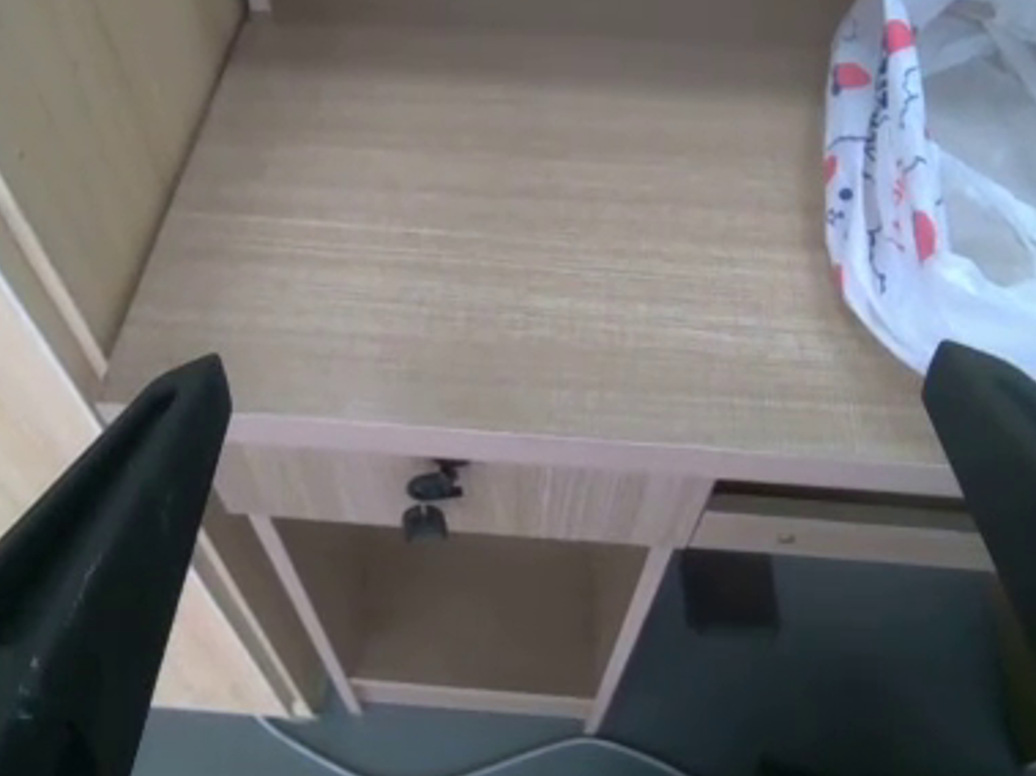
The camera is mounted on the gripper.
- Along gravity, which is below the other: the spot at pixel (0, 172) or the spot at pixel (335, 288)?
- The spot at pixel (335, 288)
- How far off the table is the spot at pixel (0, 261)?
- 7.8 cm
